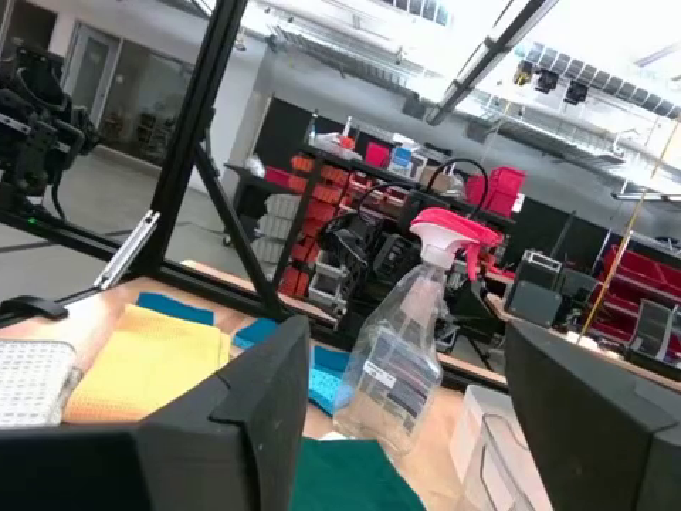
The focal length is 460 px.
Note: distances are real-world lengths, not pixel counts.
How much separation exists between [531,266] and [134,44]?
4.61m

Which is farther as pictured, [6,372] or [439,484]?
[439,484]

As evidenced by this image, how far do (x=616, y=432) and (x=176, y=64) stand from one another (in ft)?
18.09

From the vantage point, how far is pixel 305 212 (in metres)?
2.77

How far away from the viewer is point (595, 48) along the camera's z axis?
3.29m

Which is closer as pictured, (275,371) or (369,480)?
(275,371)

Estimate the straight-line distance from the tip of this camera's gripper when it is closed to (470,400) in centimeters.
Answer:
49.1

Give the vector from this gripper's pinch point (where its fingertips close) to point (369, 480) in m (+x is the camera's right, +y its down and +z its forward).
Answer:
(0.009, 0.177, 0.289)

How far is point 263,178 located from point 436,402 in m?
3.02

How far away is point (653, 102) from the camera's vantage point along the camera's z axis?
3.38 metres

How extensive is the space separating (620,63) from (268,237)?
9.478ft

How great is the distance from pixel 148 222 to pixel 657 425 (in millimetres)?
767

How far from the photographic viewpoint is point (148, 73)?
192.69 inches

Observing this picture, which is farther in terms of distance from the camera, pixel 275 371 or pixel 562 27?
pixel 562 27

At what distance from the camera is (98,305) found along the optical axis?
61.8cm

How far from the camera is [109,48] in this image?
487.9cm

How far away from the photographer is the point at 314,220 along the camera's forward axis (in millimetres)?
2771

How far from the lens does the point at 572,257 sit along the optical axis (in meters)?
4.72

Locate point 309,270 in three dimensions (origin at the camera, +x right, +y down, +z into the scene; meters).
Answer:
(-0.175, 0.089, 2.747)

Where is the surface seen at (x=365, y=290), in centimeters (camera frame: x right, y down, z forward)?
(4.3, 5.8, 76.7)

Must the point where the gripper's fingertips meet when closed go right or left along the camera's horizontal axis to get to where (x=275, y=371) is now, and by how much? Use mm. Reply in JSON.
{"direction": "left", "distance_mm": 28}

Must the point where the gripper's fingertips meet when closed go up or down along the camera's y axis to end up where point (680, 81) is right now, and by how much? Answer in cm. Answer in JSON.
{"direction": "up", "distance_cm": 133.3}

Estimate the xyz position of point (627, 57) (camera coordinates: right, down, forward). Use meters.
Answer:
(2.163, -1.489, 3.314)

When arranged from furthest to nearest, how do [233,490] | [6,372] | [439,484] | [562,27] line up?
[562,27], [439,484], [6,372], [233,490]

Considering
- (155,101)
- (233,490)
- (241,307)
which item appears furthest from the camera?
(155,101)

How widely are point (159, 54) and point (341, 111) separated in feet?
6.44

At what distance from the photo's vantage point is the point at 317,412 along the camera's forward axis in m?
0.55
